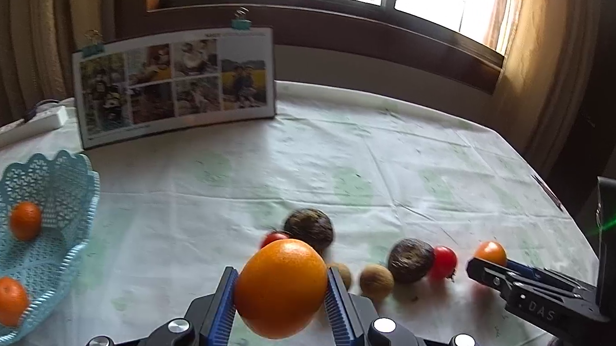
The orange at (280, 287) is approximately 4.1 cm in width.
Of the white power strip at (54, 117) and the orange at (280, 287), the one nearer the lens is the orange.
